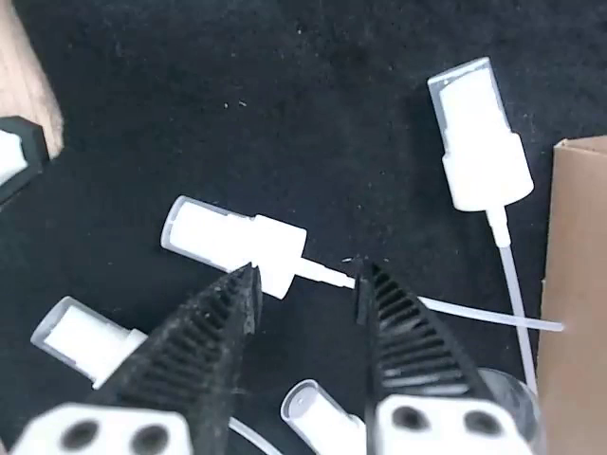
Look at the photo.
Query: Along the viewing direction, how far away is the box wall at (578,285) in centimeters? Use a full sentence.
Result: From the lens, the box wall at (578,285) is about 14.2 cm away.
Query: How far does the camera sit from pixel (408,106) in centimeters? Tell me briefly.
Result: Pixel (408,106) appears at a camera distance of 13.7 cm.
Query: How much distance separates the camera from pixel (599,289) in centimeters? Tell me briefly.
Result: Looking through the camera, pixel (599,289) is about 13.2 cm away.
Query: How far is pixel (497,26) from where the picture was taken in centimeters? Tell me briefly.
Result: The photo places pixel (497,26) at a depth of 13.1 cm.
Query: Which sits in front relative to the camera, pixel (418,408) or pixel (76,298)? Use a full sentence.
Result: Between pixel (418,408) and pixel (76,298), the one closer to the camera is pixel (418,408).
